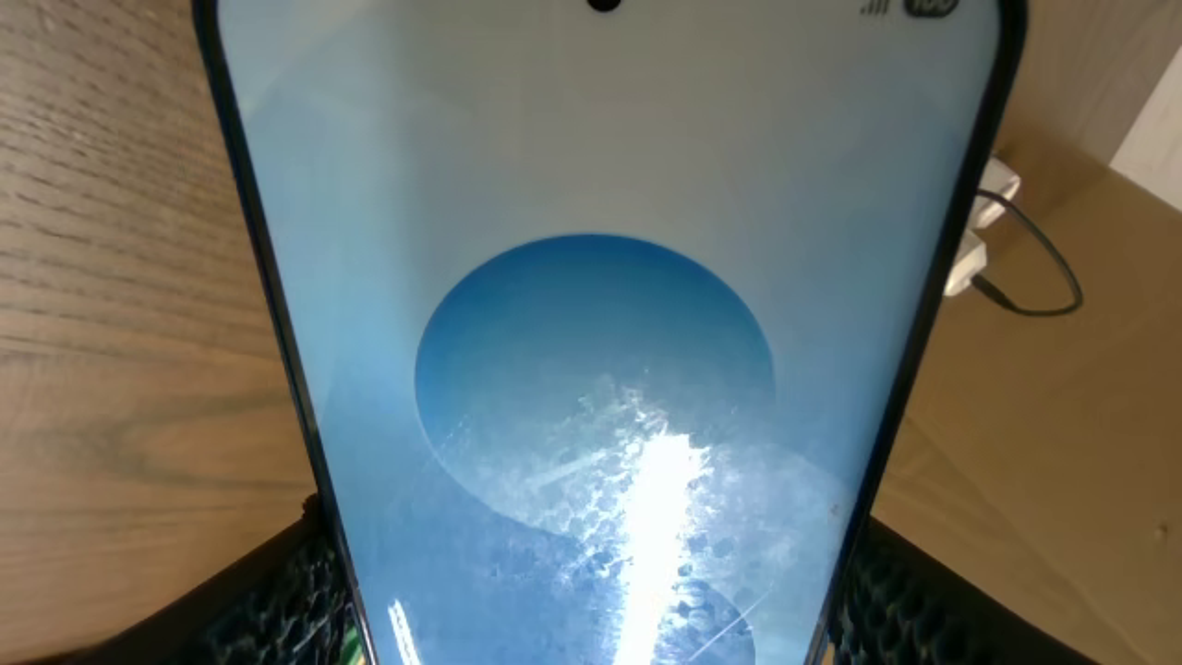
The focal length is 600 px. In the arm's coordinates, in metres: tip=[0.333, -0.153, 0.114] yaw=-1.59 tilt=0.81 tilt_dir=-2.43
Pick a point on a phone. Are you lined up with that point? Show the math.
Phone: at (604, 204)
Going straight down, the gripper lands at: (589, 545)
Offset right in the picture ≈ 0.016 m
Offset up in the picture ≈ 0.048 m
Picture right, in the arm's axes = (cos(yaw), sin(yaw)) = (cos(-1.59), sin(-1.59)) = (-0.019, -1.000)
Picture up, in the arm's axes = (-sin(yaw), cos(yaw)) = (1.000, -0.019)
Move = offset right × picture right + offset up × picture up = 0.016 × (-0.019, -1.000) + 0.048 × (1.000, -0.019) = (0.048, -0.017) m
New position = tip + move = (0.333, -0.153) + (0.048, -0.017) = (0.381, -0.170) m
Distance to move = √(0.048² + (-0.017)²) = 0.051 m
Lined up (within 0.02 m)? 0.051 ≥ 0.02, so no
